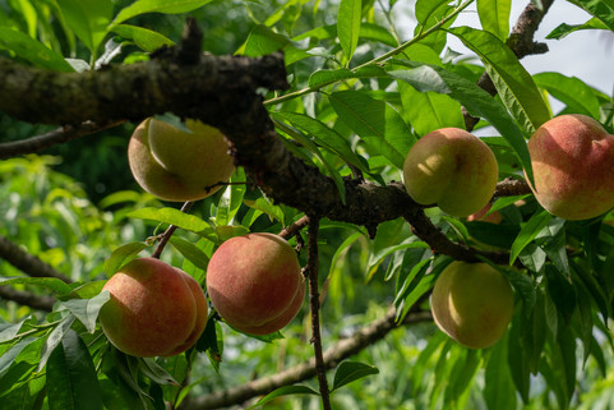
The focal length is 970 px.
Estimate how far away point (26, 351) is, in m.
0.668
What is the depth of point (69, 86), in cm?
51.7
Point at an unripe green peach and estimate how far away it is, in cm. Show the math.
Pixel: (179, 160)
Endpoints: (128, 152), (234, 167)
Size in pixels = sqrt((234 - 128)^2 + (167 - 152)^2) = 107 px
True size: about 6.8 cm
Depth = focal length * true size / size in pixels = 970 * 6.8 / 107 = 61.6 cm
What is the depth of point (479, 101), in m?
0.604
